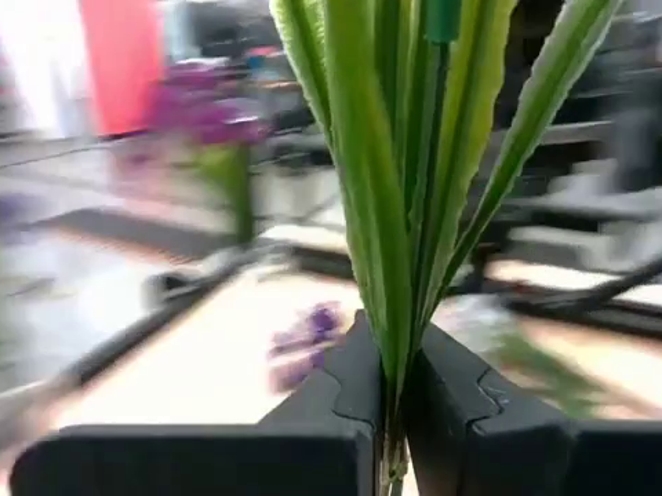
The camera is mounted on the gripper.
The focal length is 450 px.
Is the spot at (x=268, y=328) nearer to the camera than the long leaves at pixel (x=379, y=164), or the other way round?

the long leaves at pixel (x=379, y=164)

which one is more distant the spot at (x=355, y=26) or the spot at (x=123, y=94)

the spot at (x=123, y=94)

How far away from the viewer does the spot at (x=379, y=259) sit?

77 mm

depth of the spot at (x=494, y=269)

636 mm

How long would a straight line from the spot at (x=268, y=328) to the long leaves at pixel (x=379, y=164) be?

537 mm

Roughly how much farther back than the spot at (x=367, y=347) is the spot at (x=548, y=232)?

825 mm

